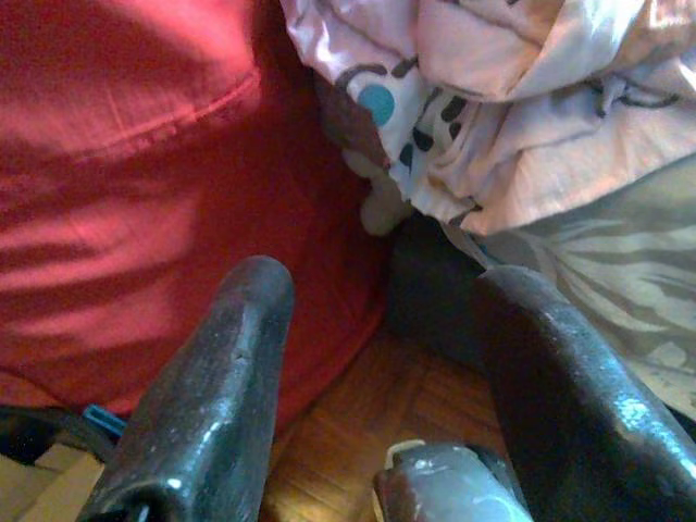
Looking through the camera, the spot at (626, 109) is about 0.25 m away.
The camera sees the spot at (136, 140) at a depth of 0.22 m.
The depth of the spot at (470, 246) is 0.39 m.
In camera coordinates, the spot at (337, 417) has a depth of 0.57 m.
